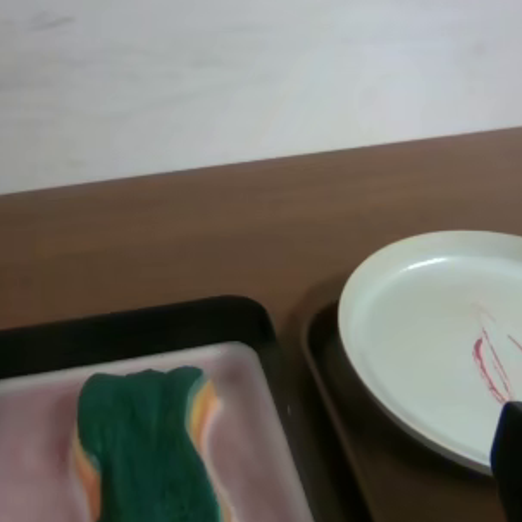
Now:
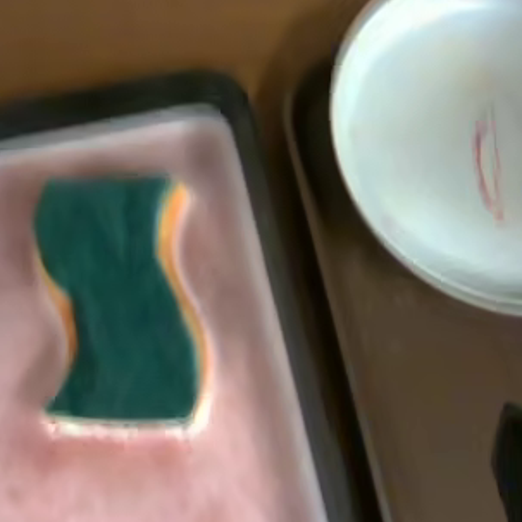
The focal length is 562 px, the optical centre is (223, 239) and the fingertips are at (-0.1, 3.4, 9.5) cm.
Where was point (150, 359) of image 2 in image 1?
out of view
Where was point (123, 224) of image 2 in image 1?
[157, 407]
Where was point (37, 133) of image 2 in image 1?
[90, 359]
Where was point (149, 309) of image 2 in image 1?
[176, 480]
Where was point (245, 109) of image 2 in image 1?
[270, 342]
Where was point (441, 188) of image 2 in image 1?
[456, 391]
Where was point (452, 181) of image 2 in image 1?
[463, 385]
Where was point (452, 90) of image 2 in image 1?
[447, 315]
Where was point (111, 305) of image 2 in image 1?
[139, 470]
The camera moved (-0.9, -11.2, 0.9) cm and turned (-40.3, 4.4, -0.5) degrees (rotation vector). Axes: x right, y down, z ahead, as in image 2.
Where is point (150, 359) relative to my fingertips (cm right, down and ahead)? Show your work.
Same point in image 1: out of view, so can't triangulate
Estimated depth ≈ 23.9 cm
Right of the camera = (x − centre x) × depth / focal length = (150 − 223) × 23.9 / 562 = -3.1 cm
Down from the camera = (y − centre y) × depth / focal length = (359 − 239) × 23.9 / 562 = 5.1 cm
Offset = (right, down, depth) − fingertips = (-3.1, 5.1, 23.9) − (-0.1, 3.4, 9.5) = (-3.0, 1.7, 14.4) cm
Would closing now pinch that exact spot? no
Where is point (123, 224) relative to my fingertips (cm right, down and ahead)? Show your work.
Same point in image 1: (157, 407)
Lens distortion: small
With the camera's turn undone = (157, 407) rotated by (40.3, -4.4, 0.5) degrees = (107, -9)
Disparity in y = -9 − 224 = -233 px
Pixels from centre = -9 − 239 = -248 px
Depth = (focal length × move down − pixels from centre × move ahead) / disparity = (562 × (-11.2) − (-248) × 0.9) / (-233) = (-6294.4 − (-223.2)) / (-233) = -6071.2 / (-233) = 26.1 cm
Right of the camera = (x − centre x) × depth / focal length = (123 − 223) × 26.1 / 562 = -4.6 cm
Down from the camera = (y − centre y) × depth / focal length = (224 − 239) × 26.1 / 562 = -0.7 cm
Offset = (right, down, depth) − fingertips = (-4.6, -0.7, 26.1) − (-0.1, 3.4, 9.5) = (-4.5, -4.1, 16.6) cm
Would closing now pinch that exact spot? no
